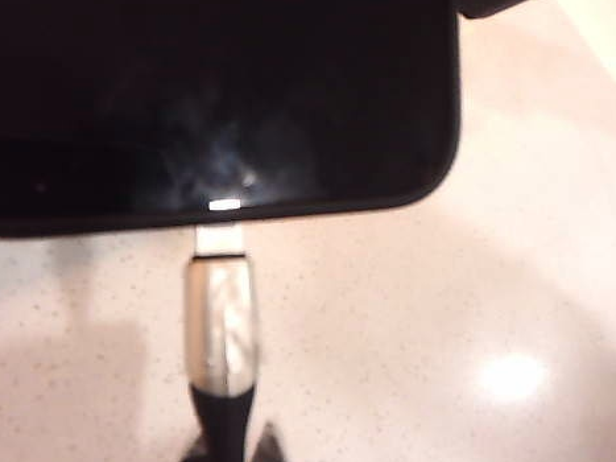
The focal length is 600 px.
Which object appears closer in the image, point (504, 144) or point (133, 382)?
point (133, 382)

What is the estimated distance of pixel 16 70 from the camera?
6.7cm

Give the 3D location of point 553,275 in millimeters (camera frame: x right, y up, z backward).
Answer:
(124, -22, -309)

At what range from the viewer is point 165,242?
18.5cm

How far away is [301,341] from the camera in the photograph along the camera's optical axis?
0.196 meters

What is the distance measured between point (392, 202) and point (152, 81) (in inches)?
1.53

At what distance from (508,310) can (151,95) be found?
9.16 inches

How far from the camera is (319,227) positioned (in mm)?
227

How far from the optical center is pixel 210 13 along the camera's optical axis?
0.248 ft

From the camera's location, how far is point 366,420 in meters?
0.197

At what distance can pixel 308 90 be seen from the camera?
0.082 m

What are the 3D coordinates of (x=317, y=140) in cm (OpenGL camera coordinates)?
(0.1, 1.3, -8.3)

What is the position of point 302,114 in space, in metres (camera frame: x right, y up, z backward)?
(-0.001, 0.016, -0.082)

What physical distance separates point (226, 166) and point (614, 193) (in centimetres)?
38.8

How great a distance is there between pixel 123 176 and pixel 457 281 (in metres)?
0.208

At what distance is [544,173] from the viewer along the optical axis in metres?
0.357

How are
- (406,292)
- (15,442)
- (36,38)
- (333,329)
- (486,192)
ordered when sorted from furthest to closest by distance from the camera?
(486,192) → (406,292) → (333,329) → (15,442) → (36,38)

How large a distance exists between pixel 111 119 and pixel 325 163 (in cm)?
2.9

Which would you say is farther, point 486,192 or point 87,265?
point 486,192

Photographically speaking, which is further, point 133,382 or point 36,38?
point 133,382

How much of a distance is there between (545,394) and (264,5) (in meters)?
0.232

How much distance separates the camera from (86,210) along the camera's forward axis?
71mm

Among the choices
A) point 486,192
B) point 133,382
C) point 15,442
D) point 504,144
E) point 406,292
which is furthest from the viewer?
point 504,144
